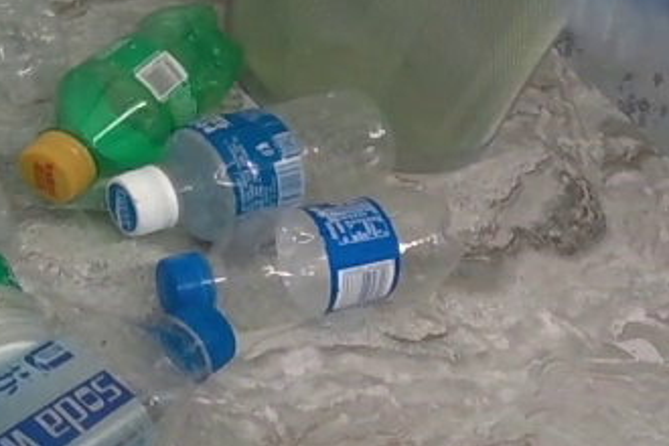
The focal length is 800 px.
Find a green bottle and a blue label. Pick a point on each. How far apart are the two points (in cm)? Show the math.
Green bottle: pixel (144, 86), depth ≈ 39.8 cm
Blue label: pixel (359, 238), depth ≈ 39.5 cm
Gap across the image ≈ 13.3 cm
Depth gap = 39.8 − 39.5 = 0.3 cm
Total distance = √(gap across the image² + depth gap²) = √(13.3² + 0.3²) = 13.3 cm
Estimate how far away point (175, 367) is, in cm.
31.7
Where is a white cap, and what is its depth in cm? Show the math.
Pixel: (140, 195)
Opposite edges: (110, 213), (174, 191)
Size in pixels = √((174 − 110)² + (213 − 191)²) = 68 px
Actual size ≈ 3.3 cm
Distance = focal length × actual size ÷ size in pixels = 800 × 3.3 ÷ 68 = 38.8 cm
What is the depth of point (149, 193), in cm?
37.2
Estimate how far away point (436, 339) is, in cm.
45.2
